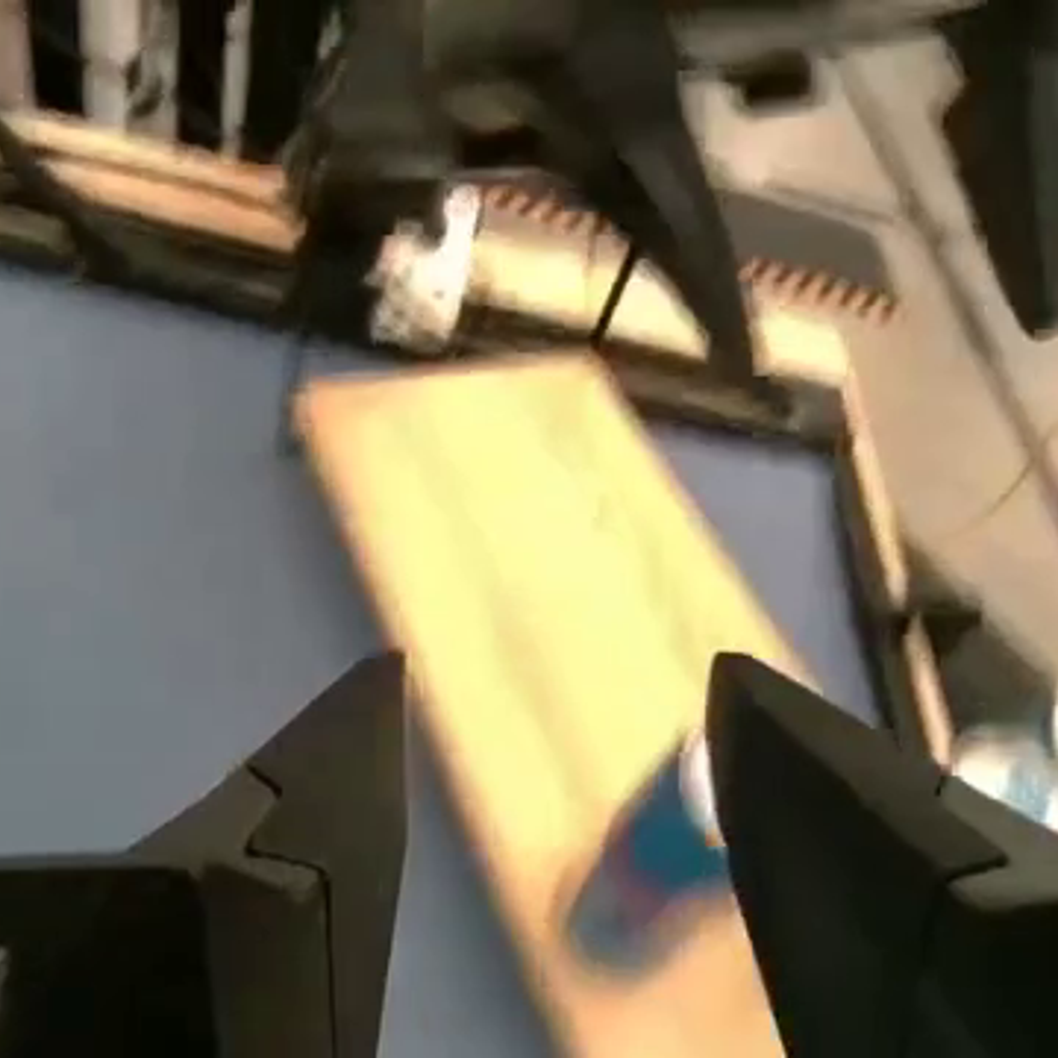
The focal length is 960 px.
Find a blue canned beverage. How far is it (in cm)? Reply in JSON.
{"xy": [656, 877], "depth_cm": 32.0}
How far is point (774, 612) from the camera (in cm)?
57.6
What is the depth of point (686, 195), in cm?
20.6
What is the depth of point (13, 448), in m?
0.51
